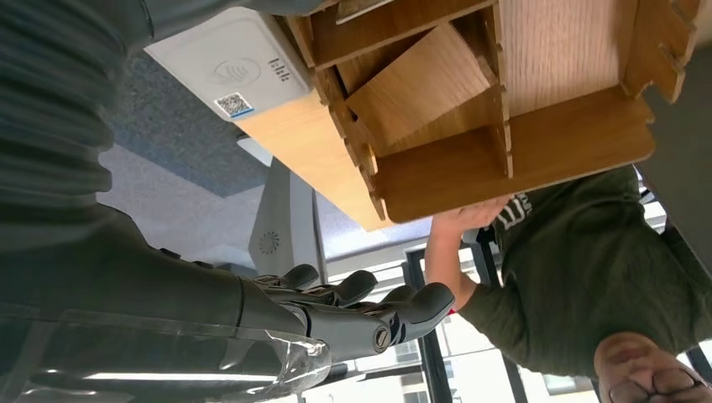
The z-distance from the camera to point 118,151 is 1.23 m.
